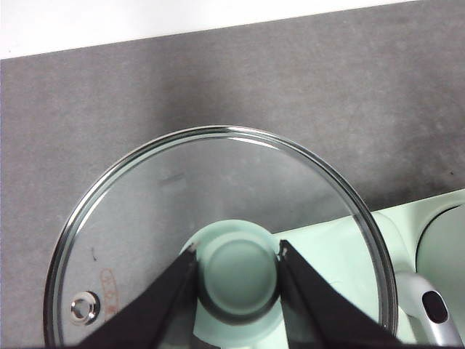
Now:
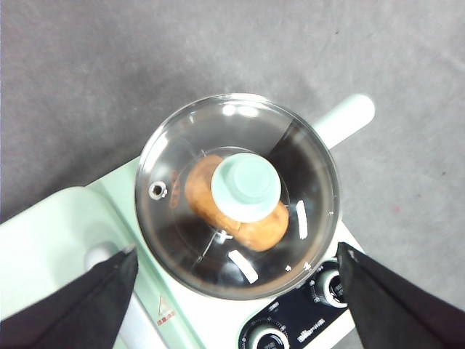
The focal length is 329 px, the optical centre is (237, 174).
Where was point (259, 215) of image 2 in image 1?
out of view
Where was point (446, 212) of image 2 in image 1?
out of view
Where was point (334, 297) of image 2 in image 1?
out of view
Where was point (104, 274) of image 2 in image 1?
on the gripper
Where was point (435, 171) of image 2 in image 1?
out of view
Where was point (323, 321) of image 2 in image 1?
out of view
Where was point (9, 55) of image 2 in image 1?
[294, 83]
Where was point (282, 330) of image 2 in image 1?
out of view
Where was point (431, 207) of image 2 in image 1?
out of view
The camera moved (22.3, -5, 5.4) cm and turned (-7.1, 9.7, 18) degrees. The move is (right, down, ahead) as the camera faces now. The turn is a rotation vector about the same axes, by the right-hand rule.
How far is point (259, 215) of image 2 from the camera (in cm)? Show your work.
Match in image 1: out of view, so can't triangulate
Depth ≈ 22.7 cm
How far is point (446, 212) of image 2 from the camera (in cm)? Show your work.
Match in image 1: out of view, so can't triangulate
Depth ≈ 43.3 cm
